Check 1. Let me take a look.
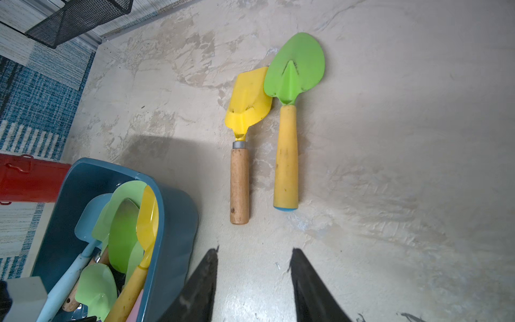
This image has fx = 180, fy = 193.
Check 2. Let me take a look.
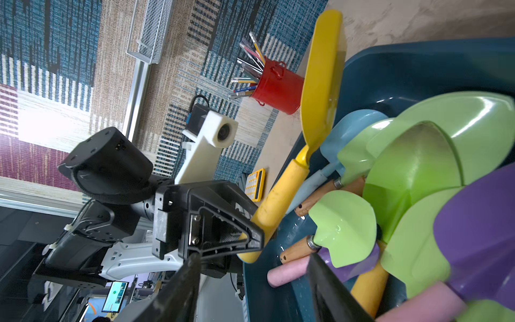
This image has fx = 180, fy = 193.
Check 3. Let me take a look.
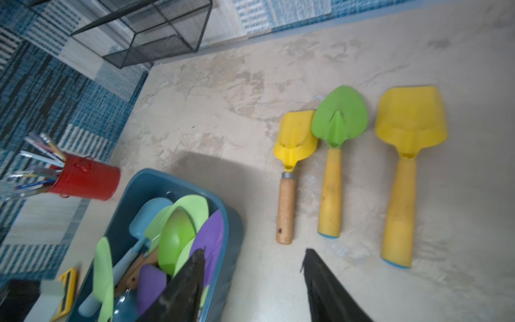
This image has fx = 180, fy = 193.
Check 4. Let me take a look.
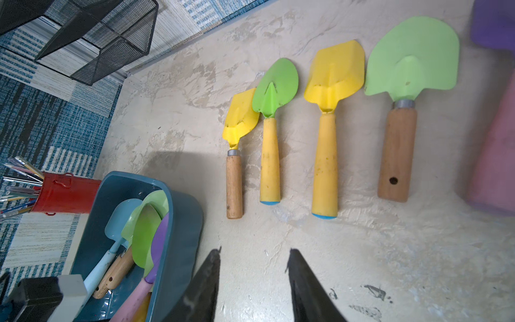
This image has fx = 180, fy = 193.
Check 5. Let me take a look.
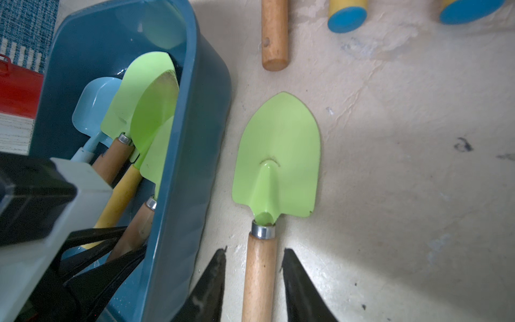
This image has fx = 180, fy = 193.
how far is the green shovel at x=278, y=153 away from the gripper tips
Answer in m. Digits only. 0.077
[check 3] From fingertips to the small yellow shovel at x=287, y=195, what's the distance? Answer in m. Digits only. 0.153
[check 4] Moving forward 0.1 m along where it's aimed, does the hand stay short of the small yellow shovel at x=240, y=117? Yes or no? Yes
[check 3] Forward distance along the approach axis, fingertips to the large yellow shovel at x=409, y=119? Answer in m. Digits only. 0.142
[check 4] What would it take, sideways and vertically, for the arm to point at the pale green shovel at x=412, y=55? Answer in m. right by 0.156, up by 0.094
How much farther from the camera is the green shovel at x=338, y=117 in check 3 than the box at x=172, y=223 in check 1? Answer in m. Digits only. 0.059
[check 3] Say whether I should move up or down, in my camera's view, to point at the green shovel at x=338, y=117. up
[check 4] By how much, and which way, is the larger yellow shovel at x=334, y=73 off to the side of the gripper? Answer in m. right by 0.090
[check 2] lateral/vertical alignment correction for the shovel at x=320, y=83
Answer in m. right by 0.046, up by 0.076
